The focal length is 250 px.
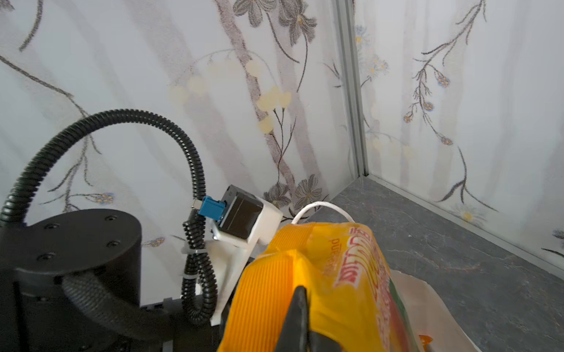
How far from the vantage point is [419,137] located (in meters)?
0.566

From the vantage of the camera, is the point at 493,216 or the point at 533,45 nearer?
the point at 533,45

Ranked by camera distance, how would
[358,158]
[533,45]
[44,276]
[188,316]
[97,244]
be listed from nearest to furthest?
[188,316], [44,276], [97,244], [533,45], [358,158]

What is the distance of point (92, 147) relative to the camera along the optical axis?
42.5 cm

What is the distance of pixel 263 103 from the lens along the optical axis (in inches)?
21.62

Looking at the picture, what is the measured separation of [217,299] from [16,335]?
104 millimetres

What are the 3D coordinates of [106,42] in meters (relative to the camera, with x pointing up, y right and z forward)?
(0.184, -0.254, 0.382)

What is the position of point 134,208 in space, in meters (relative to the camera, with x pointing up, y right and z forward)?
(-0.054, -0.267, 0.492)

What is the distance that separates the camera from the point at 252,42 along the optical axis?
48.7 cm

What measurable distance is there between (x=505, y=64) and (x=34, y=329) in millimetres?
592

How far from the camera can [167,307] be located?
0.206 m

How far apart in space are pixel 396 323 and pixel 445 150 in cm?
56.4

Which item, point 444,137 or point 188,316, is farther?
point 444,137

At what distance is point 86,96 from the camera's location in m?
0.395

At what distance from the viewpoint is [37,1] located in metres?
0.334

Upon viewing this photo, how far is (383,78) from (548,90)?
0.302m

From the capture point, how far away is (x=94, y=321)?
0.473 ft
